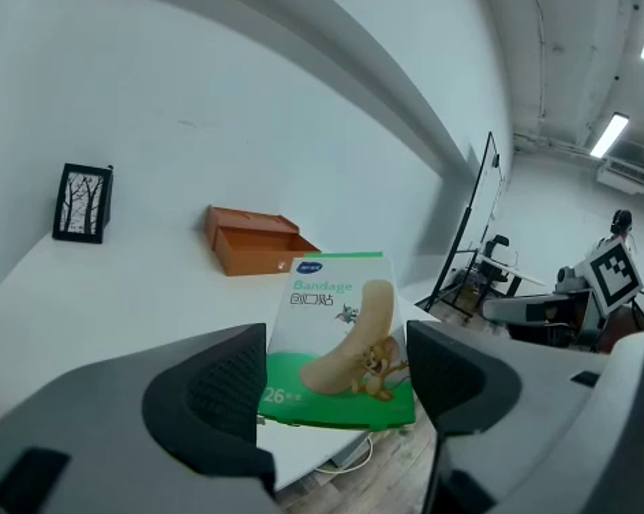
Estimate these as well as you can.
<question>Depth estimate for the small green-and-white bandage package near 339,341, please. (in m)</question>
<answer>0.100 m</answer>
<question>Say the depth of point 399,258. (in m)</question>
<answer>1.610 m</answer>
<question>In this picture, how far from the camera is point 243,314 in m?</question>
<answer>0.361 m</answer>
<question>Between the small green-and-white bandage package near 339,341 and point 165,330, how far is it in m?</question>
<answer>0.299 m</answer>
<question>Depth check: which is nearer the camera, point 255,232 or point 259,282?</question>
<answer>Point 259,282</answer>
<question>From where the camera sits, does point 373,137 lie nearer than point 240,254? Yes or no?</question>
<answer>No</answer>
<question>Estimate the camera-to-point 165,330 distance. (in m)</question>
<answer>0.265 m</answer>
